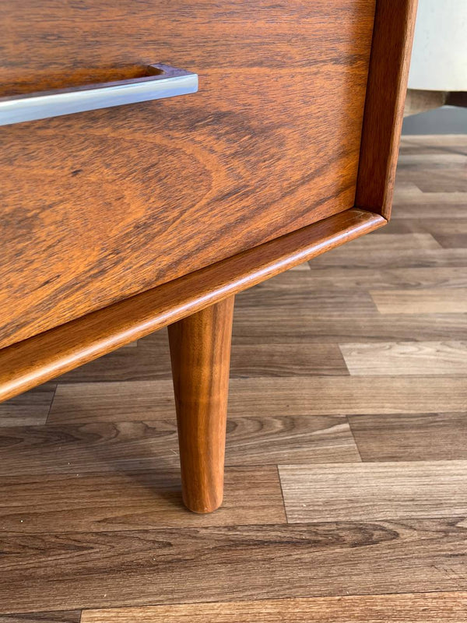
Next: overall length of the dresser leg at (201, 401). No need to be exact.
15 centimeters
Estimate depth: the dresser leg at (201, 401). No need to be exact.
70 centimeters
